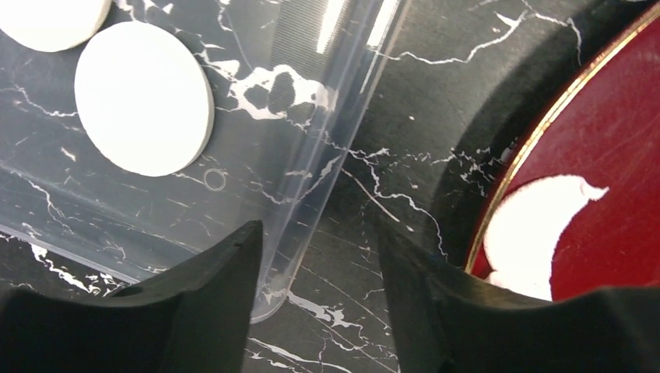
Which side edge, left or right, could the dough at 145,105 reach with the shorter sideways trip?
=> Left.
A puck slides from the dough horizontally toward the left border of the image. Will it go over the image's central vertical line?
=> No.
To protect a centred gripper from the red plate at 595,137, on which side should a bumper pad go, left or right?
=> Right.
